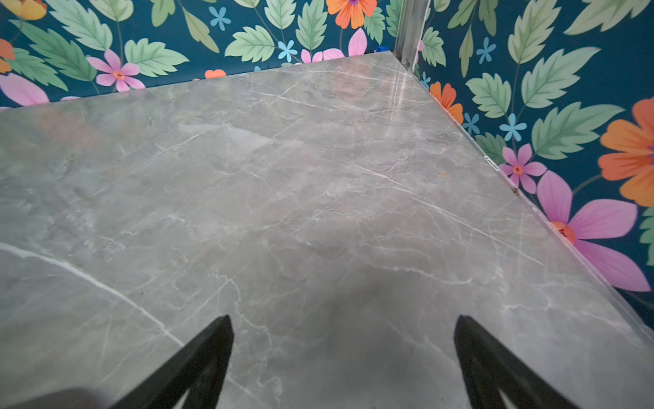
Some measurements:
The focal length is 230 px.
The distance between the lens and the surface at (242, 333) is 16.2 cm.
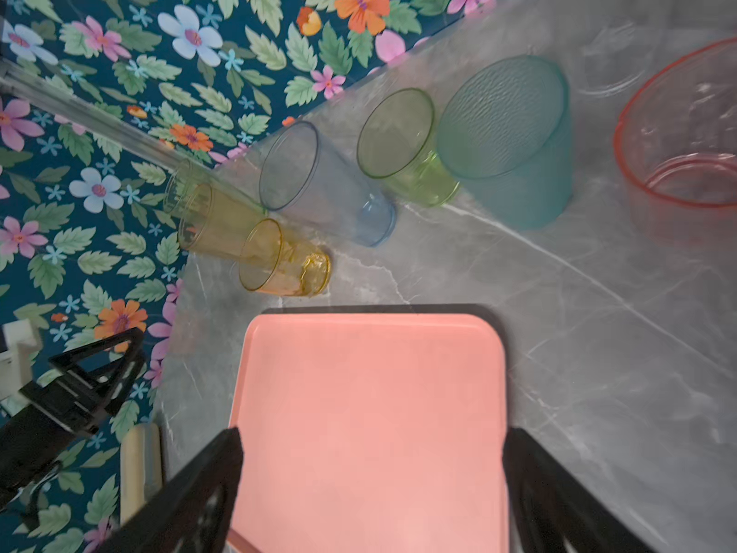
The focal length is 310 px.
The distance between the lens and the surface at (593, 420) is 21.8 cm.
